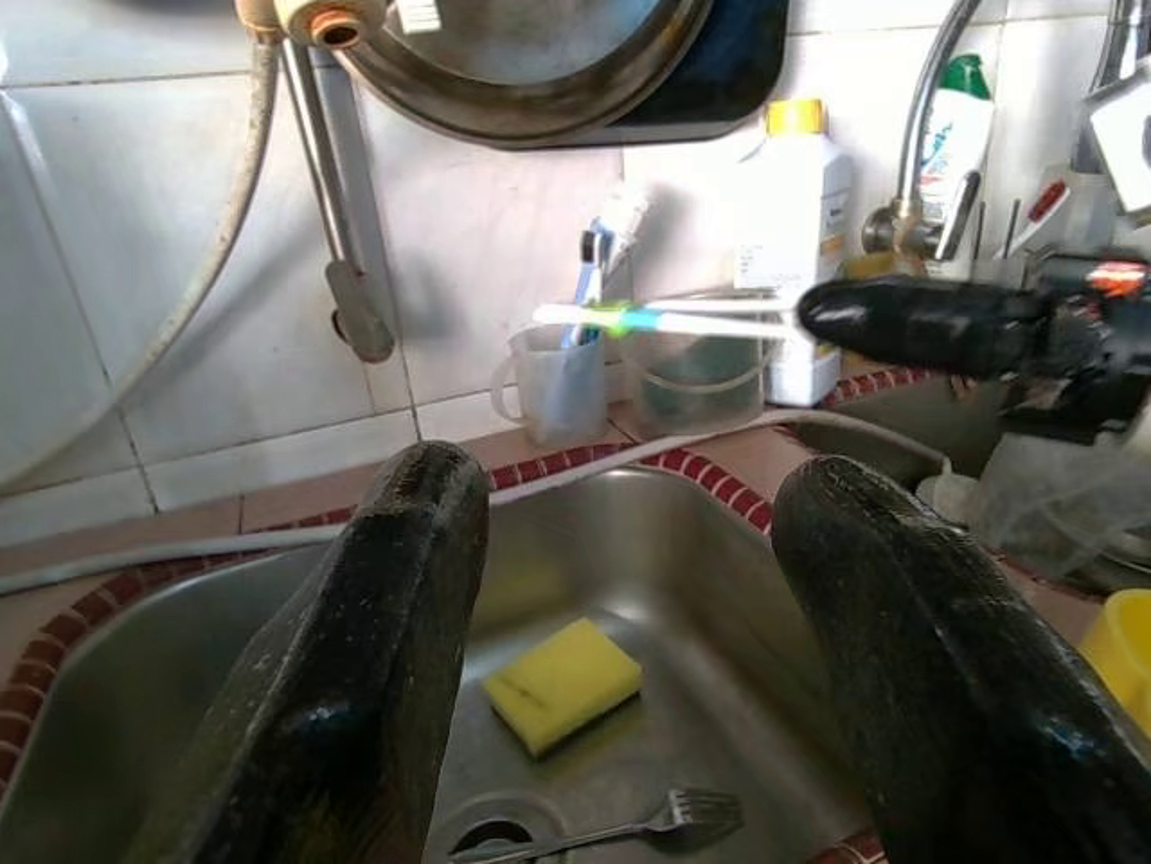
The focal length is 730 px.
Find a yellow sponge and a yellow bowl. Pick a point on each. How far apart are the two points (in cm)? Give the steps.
Yellow sponge: at (572, 675), depth ~ 50.6 cm
Yellow bowl: at (1117, 643), depth ~ 19.5 cm
Difference in the image plane ~ 19.0 cm
Depth difference = 50.6 - 19.5 = 31.1 cm
Straight-line distance = sqrt(difference in the image plane**2 + depth difference**2) = sqrt(19.0**2 + 31.1**2) = 36.4 cm
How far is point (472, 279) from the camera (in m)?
0.53
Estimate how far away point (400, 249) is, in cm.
50.4
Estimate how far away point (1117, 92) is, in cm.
21.6
